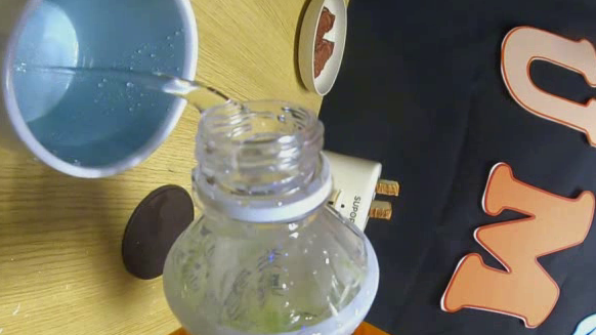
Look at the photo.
Input: Can you tell how far point x=528, y=54 is from the camera in millimetres?
Output: Approximately 600 mm.
Input: Calculate the distance from the open bottle near x=272, y=258 to the white cup near x=78, y=64. In millimetres, please.
Output: Straight line: 136 mm.
Input: How far is the white cup near x=78, y=64 from me, looking through this camera in millimetres?
Output: The camera is 127 mm from the white cup near x=78, y=64.
Input: Please give distance of point x=495, y=130 from point x=528, y=54. In millimetres, please.
Output: About 249 mm.
